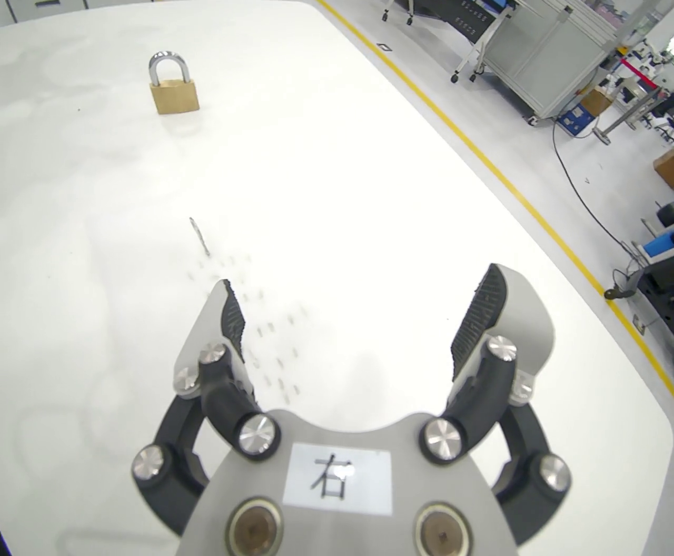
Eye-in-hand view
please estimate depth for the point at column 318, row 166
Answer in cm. 29.9 cm
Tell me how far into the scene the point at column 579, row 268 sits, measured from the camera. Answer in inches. 59.2 in
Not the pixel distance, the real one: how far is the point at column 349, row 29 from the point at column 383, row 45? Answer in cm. 33.8 cm
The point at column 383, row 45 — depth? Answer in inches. 85.0 in
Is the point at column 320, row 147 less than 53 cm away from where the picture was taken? yes
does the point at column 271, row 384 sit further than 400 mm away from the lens no
